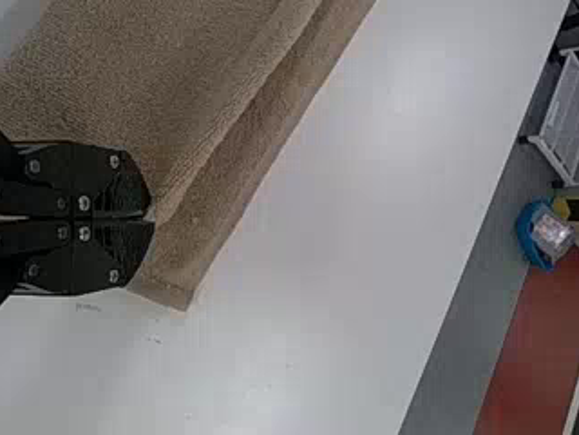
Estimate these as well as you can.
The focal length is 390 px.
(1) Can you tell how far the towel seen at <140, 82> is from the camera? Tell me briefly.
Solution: The camera is 240 mm from the towel seen at <140, 82>.
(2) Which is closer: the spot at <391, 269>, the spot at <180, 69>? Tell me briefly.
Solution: The spot at <180, 69> is nearer.
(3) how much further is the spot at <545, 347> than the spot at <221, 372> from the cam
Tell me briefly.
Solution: About 1871 mm further away.
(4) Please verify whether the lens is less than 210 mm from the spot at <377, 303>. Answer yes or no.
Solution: no
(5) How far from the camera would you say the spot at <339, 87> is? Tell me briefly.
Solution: 335 mm from the camera.
